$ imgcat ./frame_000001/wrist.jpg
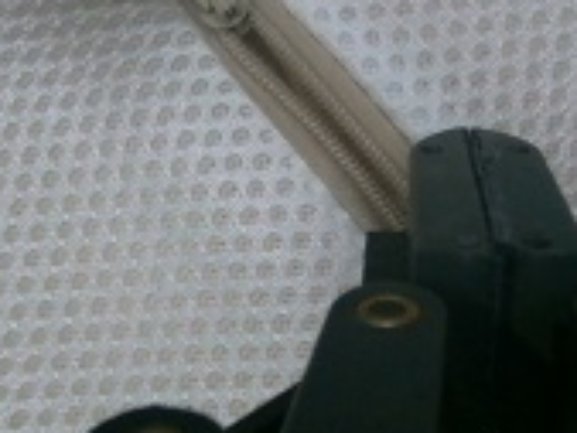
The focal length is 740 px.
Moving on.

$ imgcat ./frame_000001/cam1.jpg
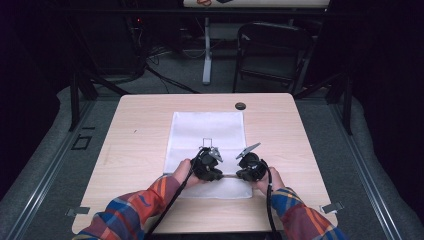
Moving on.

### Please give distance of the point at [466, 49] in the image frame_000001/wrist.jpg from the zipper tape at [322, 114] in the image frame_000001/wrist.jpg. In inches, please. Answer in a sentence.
A straight line from the point at [466, 49] in the image frame_000001/wrist.jpg to the zipper tape at [322, 114] in the image frame_000001/wrist.jpg would be 1.0in long.

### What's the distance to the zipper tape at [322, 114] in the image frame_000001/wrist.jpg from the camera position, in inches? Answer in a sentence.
The zipper tape at [322, 114] in the image frame_000001/wrist.jpg is at a depth of 4.6in.

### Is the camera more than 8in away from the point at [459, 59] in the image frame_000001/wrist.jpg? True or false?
False

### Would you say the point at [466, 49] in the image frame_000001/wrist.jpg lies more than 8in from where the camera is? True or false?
False

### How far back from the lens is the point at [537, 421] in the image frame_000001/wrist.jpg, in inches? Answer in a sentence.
From where the picture was taken, the point at [537, 421] in the image frame_000001/wrist.jpg is about 2.9in away.

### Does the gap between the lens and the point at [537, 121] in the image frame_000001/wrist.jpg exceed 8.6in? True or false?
False

